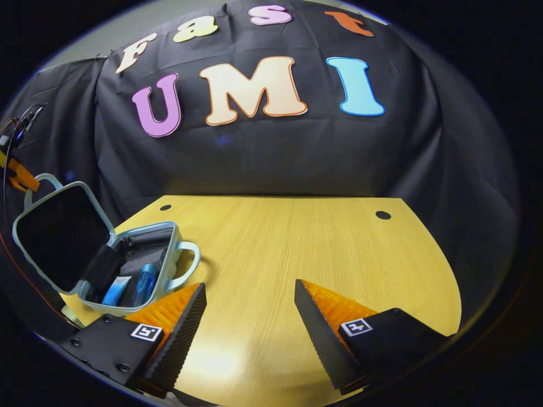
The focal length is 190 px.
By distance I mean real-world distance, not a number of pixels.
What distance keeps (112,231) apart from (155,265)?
0.708 ft

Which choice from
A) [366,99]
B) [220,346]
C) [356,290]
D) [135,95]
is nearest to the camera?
[220,346]

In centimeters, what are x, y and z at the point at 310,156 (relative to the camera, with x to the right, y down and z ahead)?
(14.0, -18.7, 62.0)

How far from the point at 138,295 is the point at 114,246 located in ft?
0.733

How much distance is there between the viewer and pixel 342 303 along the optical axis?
0.327ft

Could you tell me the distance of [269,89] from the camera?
51.7 cm

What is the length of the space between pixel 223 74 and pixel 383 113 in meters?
0.604

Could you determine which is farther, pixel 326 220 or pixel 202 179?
pixel 202 179

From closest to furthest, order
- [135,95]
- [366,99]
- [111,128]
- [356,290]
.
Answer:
[356,290] → [366,99] → [135,95] → [111,128]

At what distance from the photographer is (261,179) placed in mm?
698

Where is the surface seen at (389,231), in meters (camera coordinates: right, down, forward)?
(0.354, 0.088, 0.455)

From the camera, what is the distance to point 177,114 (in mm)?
592

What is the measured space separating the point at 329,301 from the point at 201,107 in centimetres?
74.7

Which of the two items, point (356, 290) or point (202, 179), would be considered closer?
point (356, 290)

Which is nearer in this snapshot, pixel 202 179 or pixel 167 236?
pixel 167 236

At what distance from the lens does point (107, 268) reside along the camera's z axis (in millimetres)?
286

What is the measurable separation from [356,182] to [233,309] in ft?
2.014

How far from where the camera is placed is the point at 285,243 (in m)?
0.459

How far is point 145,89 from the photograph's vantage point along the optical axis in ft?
1.747

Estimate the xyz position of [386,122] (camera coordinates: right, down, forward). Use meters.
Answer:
(0.430, -0.330, 0.503)

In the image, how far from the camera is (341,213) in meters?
0.576

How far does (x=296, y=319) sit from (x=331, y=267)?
15.8 centimetres

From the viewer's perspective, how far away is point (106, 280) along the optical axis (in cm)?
25.9
